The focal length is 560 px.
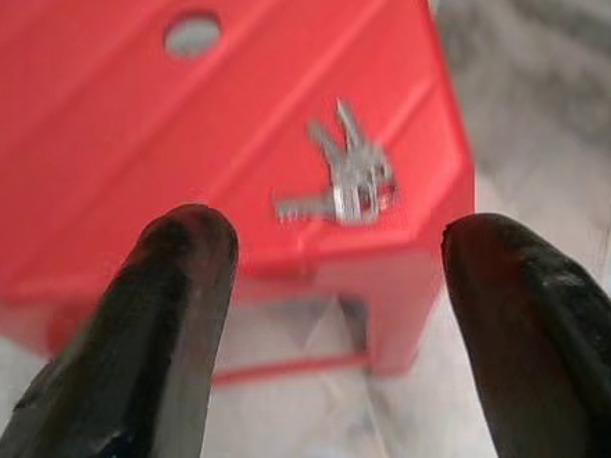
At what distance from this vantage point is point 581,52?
0.84m

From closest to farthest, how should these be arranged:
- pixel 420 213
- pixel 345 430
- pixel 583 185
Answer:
pixel 420 213
pixel 345 430
pixel 583 185

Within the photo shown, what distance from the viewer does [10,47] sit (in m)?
0.31

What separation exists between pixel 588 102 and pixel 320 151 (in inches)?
27.46

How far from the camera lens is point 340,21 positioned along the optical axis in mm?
307

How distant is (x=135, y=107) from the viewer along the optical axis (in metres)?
0.29

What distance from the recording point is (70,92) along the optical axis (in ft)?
0.98

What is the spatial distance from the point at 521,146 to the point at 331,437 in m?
0.48

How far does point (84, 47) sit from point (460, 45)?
678 mm

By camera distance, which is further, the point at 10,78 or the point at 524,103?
the point at 524,103

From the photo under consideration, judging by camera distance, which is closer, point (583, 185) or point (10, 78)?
point (10, 78)

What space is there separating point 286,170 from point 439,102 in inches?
3.49

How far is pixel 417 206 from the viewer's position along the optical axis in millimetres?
272

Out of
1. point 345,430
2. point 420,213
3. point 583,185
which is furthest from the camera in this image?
point 583,185

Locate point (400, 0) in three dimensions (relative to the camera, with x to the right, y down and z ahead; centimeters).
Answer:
(5.4, -13.0, 31.1)

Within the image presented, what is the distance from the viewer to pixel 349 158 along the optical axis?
279mm

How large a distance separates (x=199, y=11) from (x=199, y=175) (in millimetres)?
101

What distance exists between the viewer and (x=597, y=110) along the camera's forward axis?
2.675ft

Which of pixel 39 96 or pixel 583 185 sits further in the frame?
pixel 583 185

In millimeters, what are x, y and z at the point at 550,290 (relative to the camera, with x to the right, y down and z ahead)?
(32, 8, 73)

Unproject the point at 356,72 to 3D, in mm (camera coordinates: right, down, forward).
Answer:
(27, -84, 296)

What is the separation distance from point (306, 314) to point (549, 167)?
40.5cm

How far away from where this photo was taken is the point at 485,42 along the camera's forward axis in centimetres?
85.0
